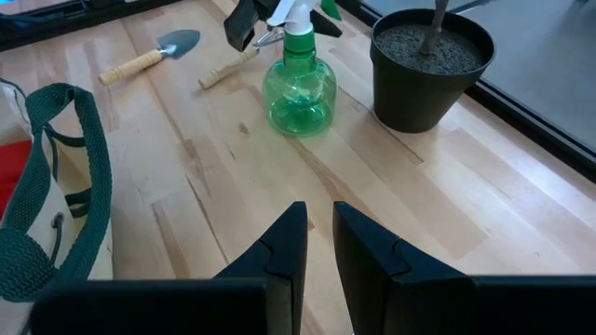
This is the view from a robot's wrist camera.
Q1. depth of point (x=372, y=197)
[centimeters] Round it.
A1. 31 cm

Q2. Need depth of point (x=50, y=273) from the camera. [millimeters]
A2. 137 mm

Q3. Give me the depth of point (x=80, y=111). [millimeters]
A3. 200 mm

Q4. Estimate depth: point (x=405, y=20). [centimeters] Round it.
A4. 34 cm

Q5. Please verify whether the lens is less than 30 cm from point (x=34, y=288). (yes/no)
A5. yes

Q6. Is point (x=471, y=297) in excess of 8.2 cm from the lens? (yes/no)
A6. no

